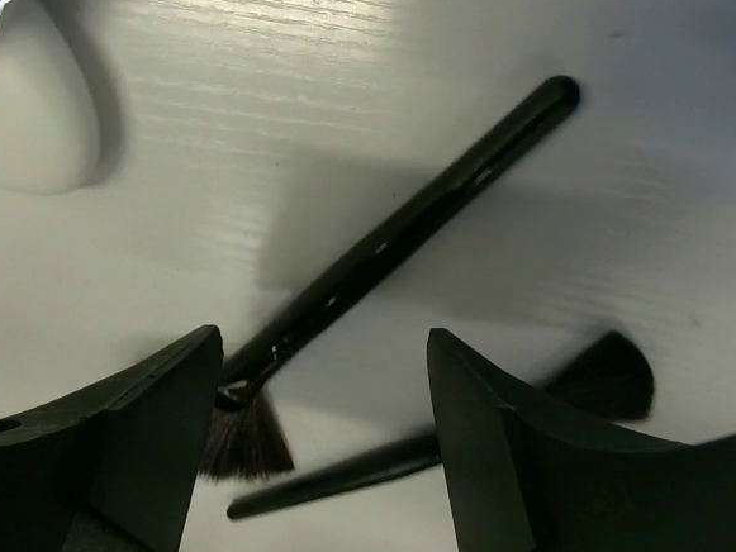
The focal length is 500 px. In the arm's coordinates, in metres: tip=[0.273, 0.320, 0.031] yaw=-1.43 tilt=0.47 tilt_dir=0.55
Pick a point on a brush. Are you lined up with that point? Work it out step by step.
Brush: at (546, 108)
Where the gripper would land: (329, 322)
Gap right in the image: about 0.055 m
Gap up in the image: about 0.066 m
Image right, in the arm's axes = (cos(yaw), sin(yaw)) = (cos(-1.43), sin(-1.43)) = (0.140, -0.990)
Image up, in the arm's axes = (-sin(yaw), cos(yaw)) = (0.990, 0.140)
Move = gap right * image right + gap up * image up = 0.055 * (0.140, -0.990) + 0.066 * (0.990, 0.140) = (0.073, -0.045) m
New position = tip + move = (0.273, 0.320) + (0.073, -0.045) = (0.346, 0.275) m
Distance to move = sqrt(0.073^2 + (-0.045)^2) = 0.086 m
Lined up (within 0.02 m)? 0.086 >= 0.02, so no
